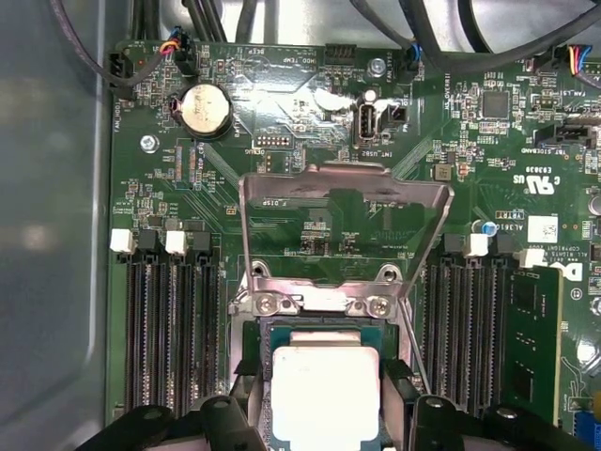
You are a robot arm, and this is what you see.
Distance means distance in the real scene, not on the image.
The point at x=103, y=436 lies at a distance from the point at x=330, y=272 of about 9.7 centimetres.
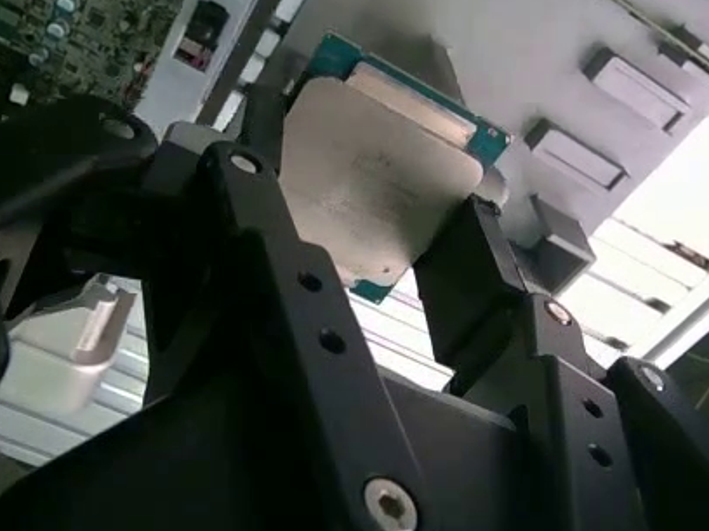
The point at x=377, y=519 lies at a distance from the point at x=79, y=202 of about 6.0 centimetres.
